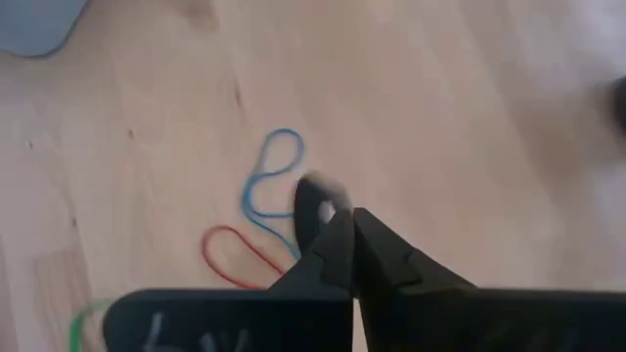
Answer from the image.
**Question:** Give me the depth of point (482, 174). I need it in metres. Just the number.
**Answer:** 0.279

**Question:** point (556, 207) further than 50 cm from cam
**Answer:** no

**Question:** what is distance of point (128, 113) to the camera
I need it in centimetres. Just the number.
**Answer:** 24.6

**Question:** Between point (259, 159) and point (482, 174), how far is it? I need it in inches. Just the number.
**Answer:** 7.6

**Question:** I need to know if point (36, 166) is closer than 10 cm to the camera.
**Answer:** no

